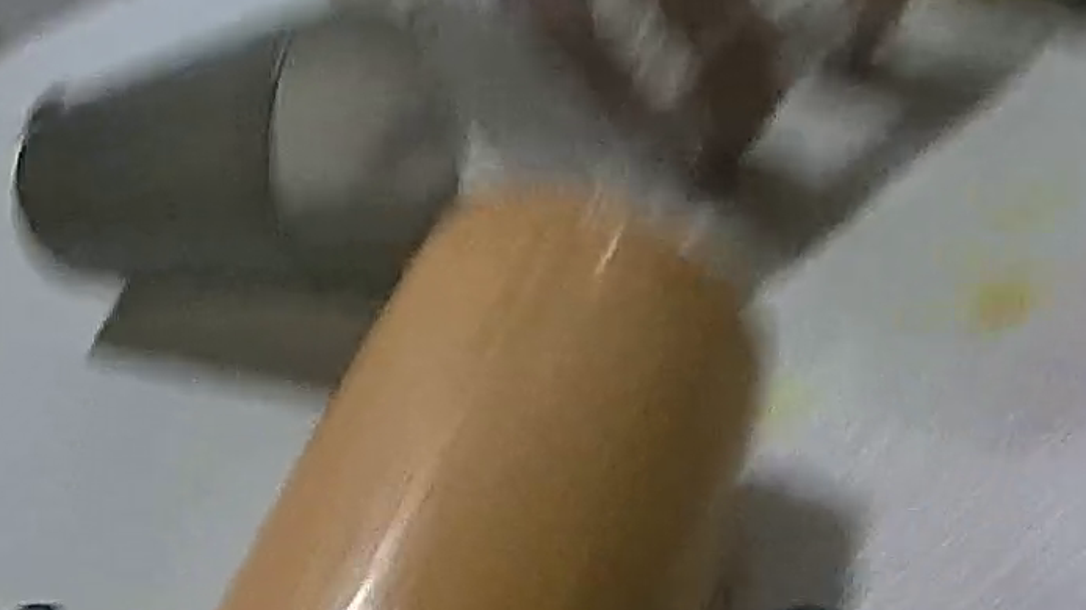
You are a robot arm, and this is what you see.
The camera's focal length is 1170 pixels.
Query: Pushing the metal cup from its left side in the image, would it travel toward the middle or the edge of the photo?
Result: The middle.
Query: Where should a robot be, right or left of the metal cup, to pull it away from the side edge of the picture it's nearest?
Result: Right.
